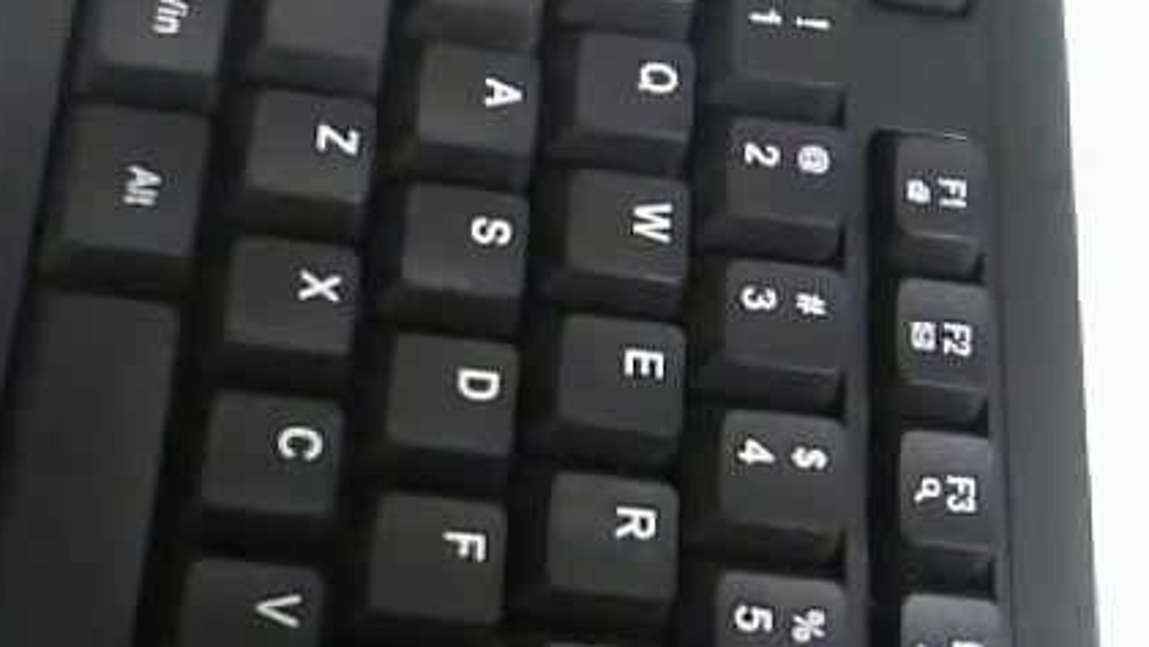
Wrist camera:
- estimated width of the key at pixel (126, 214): 1.6 centimeters.
